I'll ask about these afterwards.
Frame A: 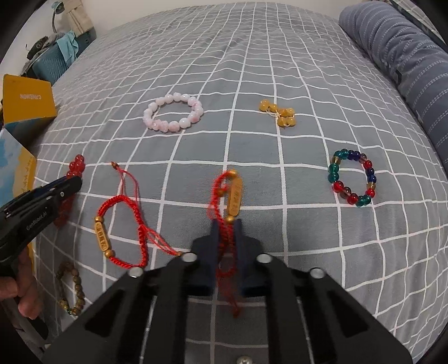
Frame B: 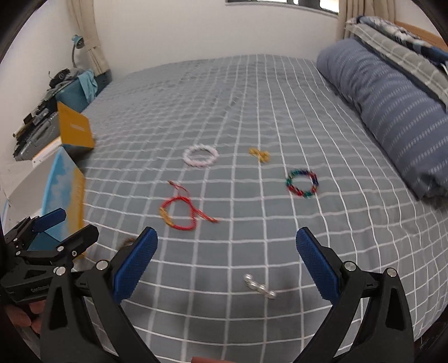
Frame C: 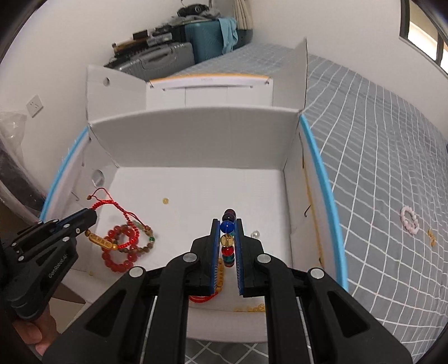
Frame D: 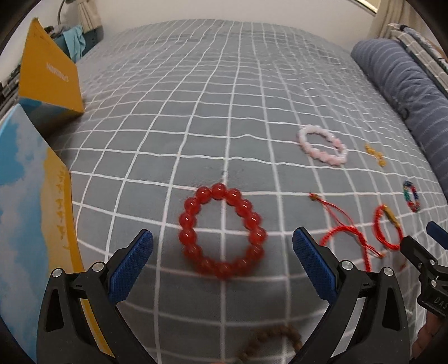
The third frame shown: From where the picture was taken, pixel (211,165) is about 29.0cm away.
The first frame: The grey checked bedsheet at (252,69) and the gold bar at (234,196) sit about 22.5cm from each other.
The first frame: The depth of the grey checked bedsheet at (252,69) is 23.8cm.
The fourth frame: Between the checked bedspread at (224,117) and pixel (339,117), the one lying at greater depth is pixel (339,117).
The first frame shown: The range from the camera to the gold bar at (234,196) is 13.1cm.
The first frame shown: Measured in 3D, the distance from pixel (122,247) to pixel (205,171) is 9.7cm.
